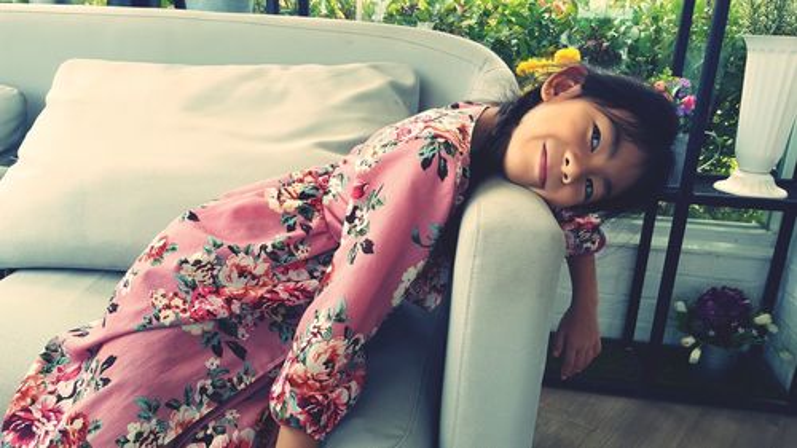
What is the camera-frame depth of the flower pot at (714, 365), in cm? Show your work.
Opposite edges: (692, 364), (738, 364)
True span across the view ≈ 12.4 cm
Span in pixels = 738 − 692 = 46 px
Focal length ≈ 640 px
Distance = focal length × true span / span in pixels = 640 × 12.4 / 46 = 172.5 cm
